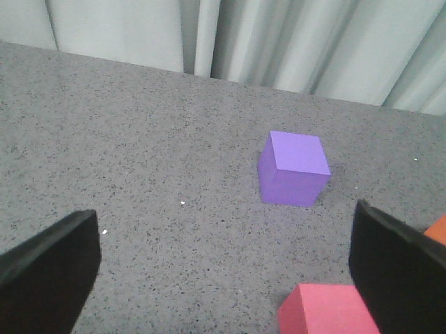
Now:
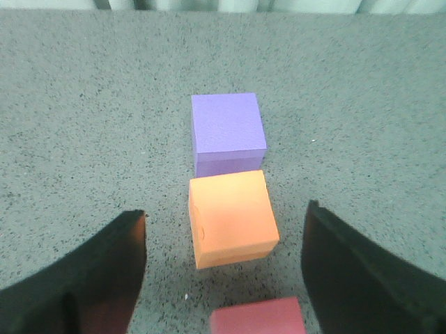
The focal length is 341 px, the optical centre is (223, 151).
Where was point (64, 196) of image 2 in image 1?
[157, 195]
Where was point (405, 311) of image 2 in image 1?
on the gripper
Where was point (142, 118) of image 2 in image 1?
[219, 149]
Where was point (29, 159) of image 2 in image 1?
[130, 163]
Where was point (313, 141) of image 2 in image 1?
[356, 188]
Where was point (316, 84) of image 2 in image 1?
[355, 148]
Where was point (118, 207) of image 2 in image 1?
[200, 210]
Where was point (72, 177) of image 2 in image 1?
[164, 182]
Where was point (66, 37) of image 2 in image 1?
[162, 86]
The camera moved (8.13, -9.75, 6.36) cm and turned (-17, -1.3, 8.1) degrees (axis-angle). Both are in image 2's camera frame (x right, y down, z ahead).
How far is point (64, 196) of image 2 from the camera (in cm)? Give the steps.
Match in image 1: (157, 195)
Lens distortion: small
With the camera's turn undone = (157, 195) rotated by (17, 1.3, -8.1) degrees = (165, 102)
Disparity in x = 165 - 64 = 101 px
Pixels from centre = 165 - 223 = -58 px
Depth = (focal length × move right - pixels from centre × move ahead) / disparity = (341 × 8.13 - (-58) × 6.36) / 101 = (2772.33 - (-368.88)) / 101 = 3141.21 / 101 = 31.1 cm
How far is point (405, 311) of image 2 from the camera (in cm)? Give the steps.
Match in image 1: it moves with the camera, so can't triangulate
Depth by eye ≈ 6.4 cm
